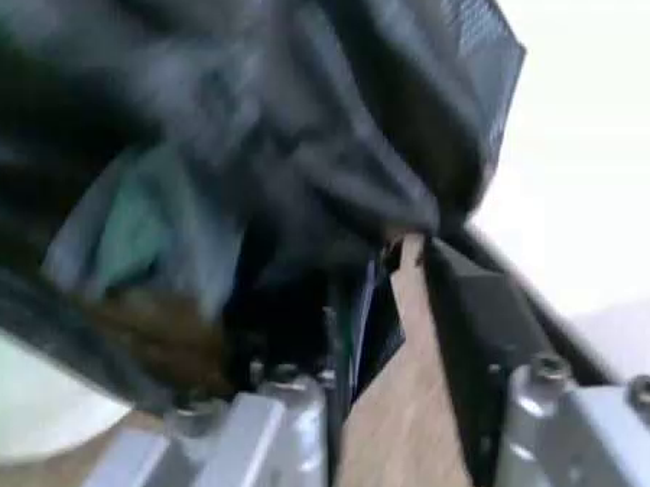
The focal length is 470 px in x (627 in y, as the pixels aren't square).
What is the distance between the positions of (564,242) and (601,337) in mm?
105

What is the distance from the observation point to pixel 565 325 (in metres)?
0.520

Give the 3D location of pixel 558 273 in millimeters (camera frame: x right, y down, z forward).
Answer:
(250, 24, 494)

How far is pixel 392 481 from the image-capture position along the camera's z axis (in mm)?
406

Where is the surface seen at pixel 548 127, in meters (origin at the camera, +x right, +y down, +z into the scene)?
(0.208, -0.081, 0.435)

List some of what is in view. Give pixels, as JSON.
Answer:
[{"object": "bag", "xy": [237, 136]}]

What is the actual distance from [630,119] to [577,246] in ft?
0.352

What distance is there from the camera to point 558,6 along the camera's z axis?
0.391 m

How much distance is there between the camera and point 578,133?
1.405 feet

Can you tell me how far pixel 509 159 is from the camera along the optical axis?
0.468m

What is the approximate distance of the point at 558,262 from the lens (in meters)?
0.487

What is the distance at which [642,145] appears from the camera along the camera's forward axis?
1.358 ft

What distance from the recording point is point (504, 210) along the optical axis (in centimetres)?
48.4
